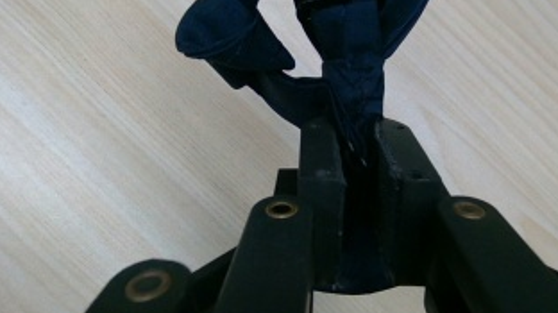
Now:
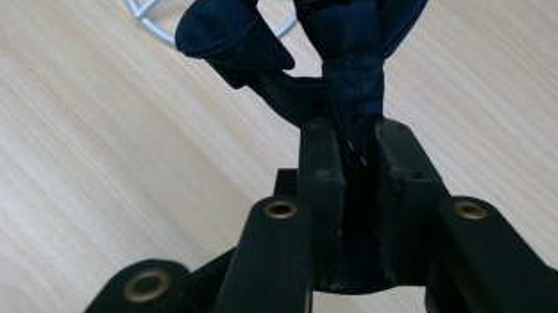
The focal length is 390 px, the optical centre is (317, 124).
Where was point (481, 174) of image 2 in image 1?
[493, 58]
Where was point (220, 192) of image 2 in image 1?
[180, 67]
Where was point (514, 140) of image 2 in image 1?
[532, 21]
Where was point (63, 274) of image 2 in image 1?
out of view
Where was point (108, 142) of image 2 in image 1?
[34, 2]
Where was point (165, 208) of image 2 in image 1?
[112, 84]
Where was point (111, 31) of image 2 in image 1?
out of view
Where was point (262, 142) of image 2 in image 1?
hidden
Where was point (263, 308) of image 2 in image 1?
on the gripper
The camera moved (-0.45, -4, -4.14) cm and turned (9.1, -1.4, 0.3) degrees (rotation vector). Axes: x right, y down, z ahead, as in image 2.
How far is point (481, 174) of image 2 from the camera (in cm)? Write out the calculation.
In image 1: (493, 58)
Lens distortion: small
Without the rotation = (493, 58) rotated by (-9.1, 1.4, -0.3) degrees = (502, 119)
Shift in y = 119 - 174 = -55 px
Pixels from centre = 119 - 124 = -5 px
Depth = (focal length * move down - pixels from centre * move ahead) / shift = (390 * (-4) - (-5) * (-4.14)) / (-55) = (-1560 - 20.7) / (-55) = -1580.7 / (-55) = 28.7 cm
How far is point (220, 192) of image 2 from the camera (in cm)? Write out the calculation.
In image 1: (180, 67)
Lens distortion: small
Without the rotation = (180, 67) rotated by (-9.1, 1.4, -0.3) degrees = (192, 130)
Shift in y = 130 - 192 = -62 px
Pixels from centre = 130 - 124 = 6 px
Depth = (focal length * move down - pixels from centre * move ahead) / shift = (390 * (-4) - 6 * (-4.14)) / (-62) = (-1560 - (-24.84)) / (-62) = -1535.16 / (-62) = 24.8 cm
